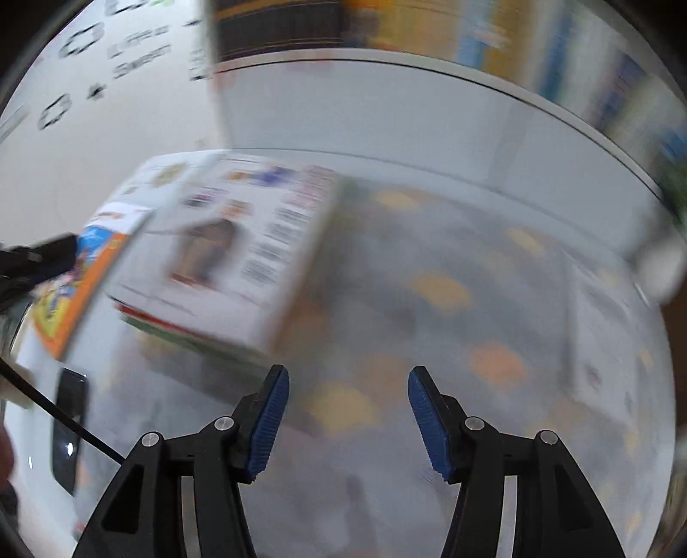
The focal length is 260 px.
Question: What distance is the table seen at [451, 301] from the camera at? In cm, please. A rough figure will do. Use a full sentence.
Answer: In this image, the depth of the table seen at [451, 301] is roughly 23 cm.

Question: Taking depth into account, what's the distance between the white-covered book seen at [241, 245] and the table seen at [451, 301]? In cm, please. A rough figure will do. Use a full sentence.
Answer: The white-covered book seen at [241, 245] and the table seen at [451, 301] are 19 cm apart.

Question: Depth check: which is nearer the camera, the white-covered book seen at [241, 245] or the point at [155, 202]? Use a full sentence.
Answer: Measured from the camera, the closer of the white-covered book seen at [241, 245] and the point at [155, 202] is the white-covered book seen at [241, 245].

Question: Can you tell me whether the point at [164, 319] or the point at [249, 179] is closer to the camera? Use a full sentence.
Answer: For the point at [164, 319] versus the point at [249, 179], closer to the camera is the point at [164, 319].

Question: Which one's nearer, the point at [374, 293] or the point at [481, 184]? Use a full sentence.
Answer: In the depth comparison of the point at [374, 293] and the point at [481, 184], the closer one is the point at [374, 293].

